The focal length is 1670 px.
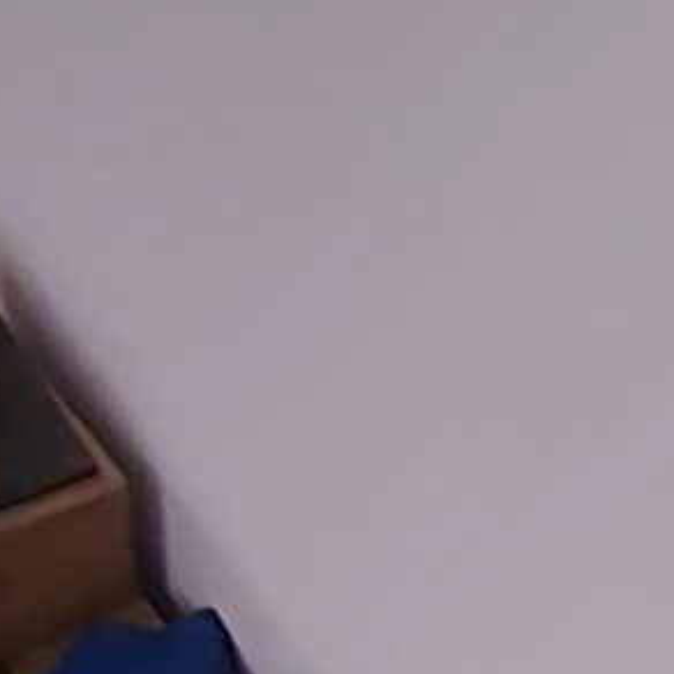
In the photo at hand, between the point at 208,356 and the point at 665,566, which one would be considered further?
the point at 208,356

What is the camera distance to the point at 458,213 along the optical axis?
1677mm

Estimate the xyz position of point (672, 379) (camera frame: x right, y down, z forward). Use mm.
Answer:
(310, 39, 1534)

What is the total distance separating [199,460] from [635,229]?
504mm

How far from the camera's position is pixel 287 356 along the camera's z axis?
171.5cm

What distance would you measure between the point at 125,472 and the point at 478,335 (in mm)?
384

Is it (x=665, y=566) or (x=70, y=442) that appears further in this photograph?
(x=70, y=442)

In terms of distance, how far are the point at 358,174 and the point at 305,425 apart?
0.26 metres

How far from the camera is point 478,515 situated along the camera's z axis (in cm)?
167.2

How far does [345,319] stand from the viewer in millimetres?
1694

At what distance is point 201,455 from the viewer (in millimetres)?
1743

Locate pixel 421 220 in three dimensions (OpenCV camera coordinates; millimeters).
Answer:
(85, -118, 1685)

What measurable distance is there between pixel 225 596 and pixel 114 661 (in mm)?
137

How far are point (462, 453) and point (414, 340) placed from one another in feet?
0.41

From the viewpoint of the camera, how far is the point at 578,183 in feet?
5.33

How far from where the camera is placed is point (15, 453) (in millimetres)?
1776

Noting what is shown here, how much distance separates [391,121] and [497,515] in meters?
0.41

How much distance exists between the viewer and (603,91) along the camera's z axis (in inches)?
63.28

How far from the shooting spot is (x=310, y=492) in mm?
1733

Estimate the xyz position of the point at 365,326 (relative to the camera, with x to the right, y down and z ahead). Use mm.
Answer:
(30, -11, 1687)
